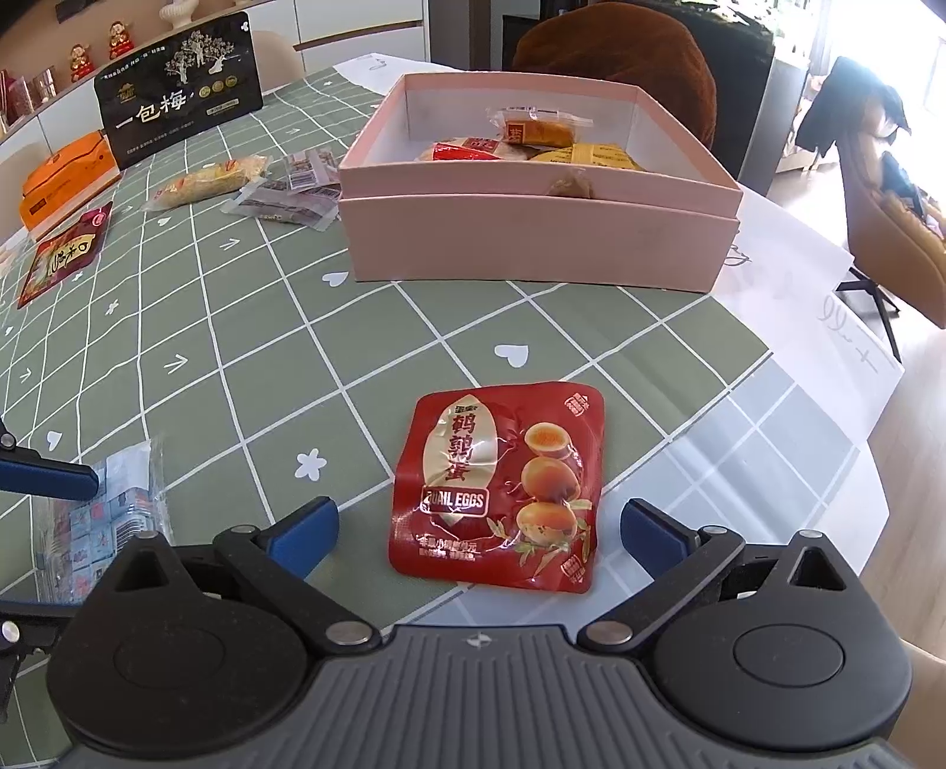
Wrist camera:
(1) How wide does the hand have to open to take the red quail-egg pouch in inches?
Solution: 2.9 inches
(2) ok so the pink box and the red quail-egg pouch, which one is further away from the camera in this shot
Solution: The pink box
(3) Check which of the black plum bag and the long yellow snack is farther from the camera.
Solution: The black plum bag
